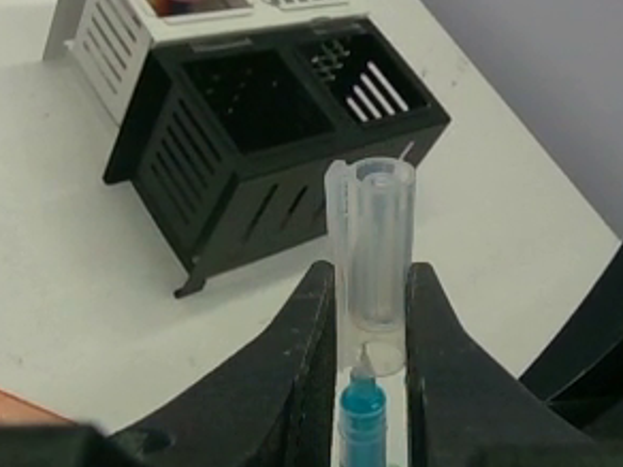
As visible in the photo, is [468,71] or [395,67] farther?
[468,71]

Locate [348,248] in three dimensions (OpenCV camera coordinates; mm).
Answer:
(7, 2, 140)

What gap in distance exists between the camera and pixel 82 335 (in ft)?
1.746

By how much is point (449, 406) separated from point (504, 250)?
2.178 feet

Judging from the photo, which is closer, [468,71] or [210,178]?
[210,178]

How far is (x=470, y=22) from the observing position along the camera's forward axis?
94.0 centimetres

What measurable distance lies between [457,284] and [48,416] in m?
0.335

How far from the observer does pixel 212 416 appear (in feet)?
0.281

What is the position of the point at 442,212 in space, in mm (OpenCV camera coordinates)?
(117, -19, 728)

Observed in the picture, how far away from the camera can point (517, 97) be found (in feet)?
3.005

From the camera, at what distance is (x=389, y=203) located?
13.8 cm

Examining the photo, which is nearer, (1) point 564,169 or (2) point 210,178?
(2) point 210,178

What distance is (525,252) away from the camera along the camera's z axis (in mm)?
740

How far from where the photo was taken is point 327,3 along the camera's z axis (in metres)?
0.615

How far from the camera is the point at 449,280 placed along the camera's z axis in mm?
681

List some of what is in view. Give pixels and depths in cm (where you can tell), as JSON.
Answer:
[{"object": "thin blue pen", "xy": [359, 457], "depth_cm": 16.8}, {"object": "clear pen cap", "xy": [372, 218]}]

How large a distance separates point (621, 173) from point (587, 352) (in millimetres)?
693

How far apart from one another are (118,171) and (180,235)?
0.229ft
